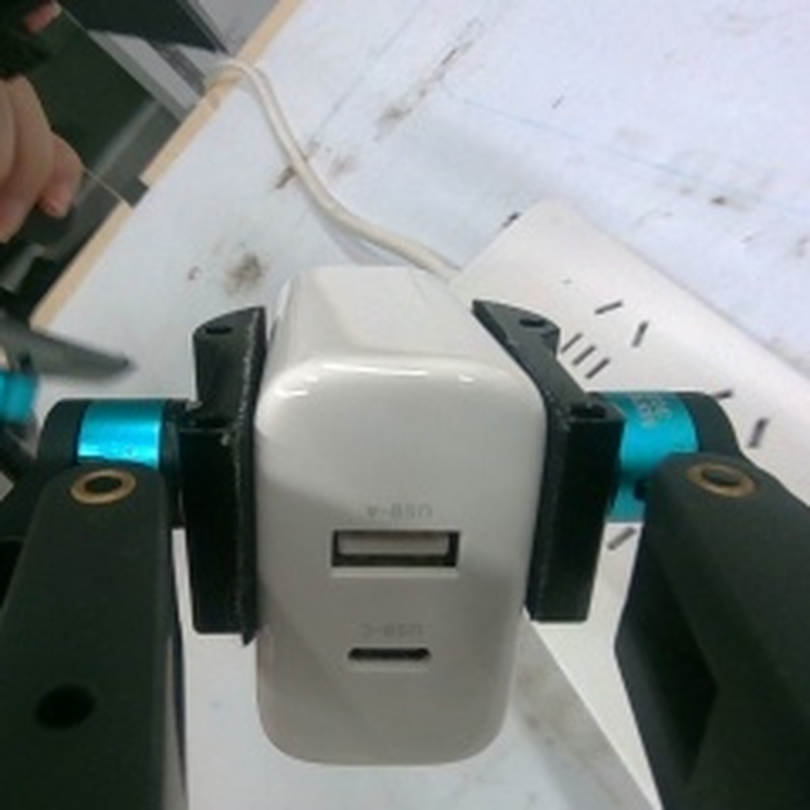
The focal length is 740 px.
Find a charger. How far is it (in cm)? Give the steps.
Location: (396, 521)
Endpoints: (256, 514), (533, 518)
Size in pixels = sqrt((533 - 256)**2 + (518 - 514)**2) = 277 px
Actual size ~ 3.2 cm
Distance from the camera = focal length * actual size / size in pixels = 740 * 3.2 / 277 = 8.5 cm
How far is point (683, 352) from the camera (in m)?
0.189
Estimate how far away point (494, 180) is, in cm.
30.5
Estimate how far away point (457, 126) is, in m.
0.337
